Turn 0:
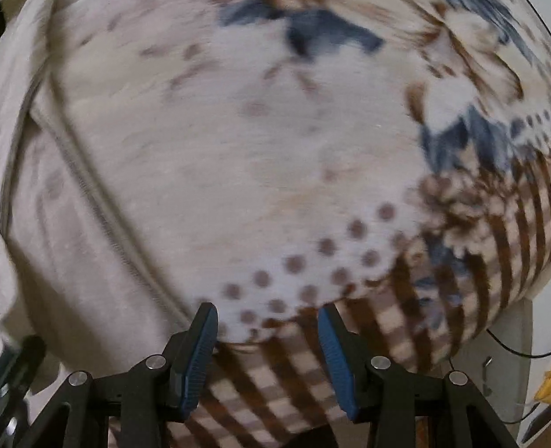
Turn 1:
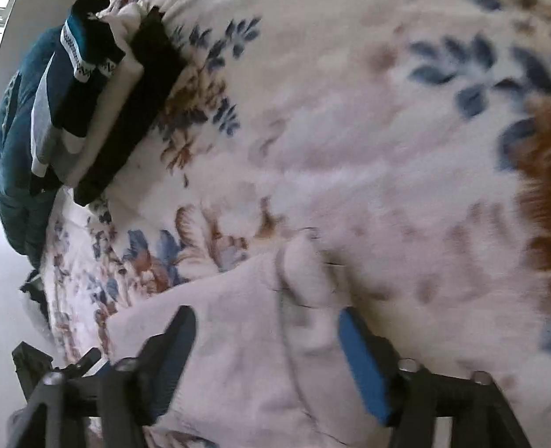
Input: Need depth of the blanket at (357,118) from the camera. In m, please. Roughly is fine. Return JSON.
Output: {"result_m": 0.17}
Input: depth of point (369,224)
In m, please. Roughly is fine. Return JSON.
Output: {"result_m": 0.17}
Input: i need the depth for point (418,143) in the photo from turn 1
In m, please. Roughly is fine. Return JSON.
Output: {"result_m": 0.15}
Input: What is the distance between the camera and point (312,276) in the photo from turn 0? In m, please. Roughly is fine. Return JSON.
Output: {"result_m": 0.13}
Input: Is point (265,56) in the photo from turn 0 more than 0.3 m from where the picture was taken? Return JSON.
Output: {"result": false}
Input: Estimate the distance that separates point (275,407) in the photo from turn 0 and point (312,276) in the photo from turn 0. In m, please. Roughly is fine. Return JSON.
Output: {"result_m": 0.09}
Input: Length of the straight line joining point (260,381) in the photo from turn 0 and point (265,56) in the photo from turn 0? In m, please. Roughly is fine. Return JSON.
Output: {"result_m": 0.18}
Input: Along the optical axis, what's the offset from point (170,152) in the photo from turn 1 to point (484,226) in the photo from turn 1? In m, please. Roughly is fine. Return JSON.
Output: {"result_m": -0.15}
